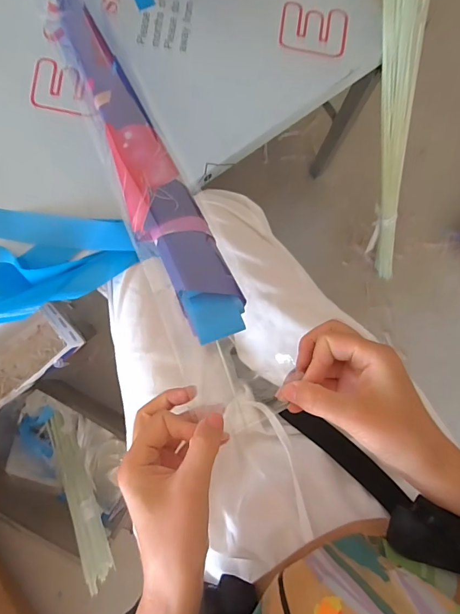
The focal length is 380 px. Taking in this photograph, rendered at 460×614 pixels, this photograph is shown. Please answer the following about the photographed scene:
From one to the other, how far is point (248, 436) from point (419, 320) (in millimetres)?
787

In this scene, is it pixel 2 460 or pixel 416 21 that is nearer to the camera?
pixel 416 21

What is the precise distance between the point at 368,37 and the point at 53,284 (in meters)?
0.554

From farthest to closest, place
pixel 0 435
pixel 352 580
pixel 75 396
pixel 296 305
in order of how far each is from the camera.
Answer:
pixel 75 396, pixel 0 435, pixel 296 305, pixel 352 580

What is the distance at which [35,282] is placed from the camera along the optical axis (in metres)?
0.491

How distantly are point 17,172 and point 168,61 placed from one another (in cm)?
25.5

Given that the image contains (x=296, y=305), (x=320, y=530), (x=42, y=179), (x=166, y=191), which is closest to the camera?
(x=320, y=530)

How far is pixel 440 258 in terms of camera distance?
1.017 metres

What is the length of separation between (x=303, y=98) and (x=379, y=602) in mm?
584

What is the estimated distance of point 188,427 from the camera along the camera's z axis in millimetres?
272

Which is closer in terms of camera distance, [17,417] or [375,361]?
[375,361]

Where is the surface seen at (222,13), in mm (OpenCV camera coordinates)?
(-10, -408, 563)

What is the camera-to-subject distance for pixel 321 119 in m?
1.062

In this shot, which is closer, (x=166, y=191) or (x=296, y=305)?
(x=166, y=191)

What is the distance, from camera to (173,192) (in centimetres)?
37.0

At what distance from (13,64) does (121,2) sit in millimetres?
171

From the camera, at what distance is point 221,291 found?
1.089 ft

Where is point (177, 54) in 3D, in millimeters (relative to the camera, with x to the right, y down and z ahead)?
(-72, -346, 552)

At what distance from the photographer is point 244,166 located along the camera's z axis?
1.050 metres

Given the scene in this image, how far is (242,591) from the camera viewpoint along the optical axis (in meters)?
0.281

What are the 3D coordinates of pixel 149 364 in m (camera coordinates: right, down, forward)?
(-0.095, 0.070, 0.446)

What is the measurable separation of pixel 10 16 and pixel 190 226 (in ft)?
1.453

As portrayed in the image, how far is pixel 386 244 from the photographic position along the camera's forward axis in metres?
0.893
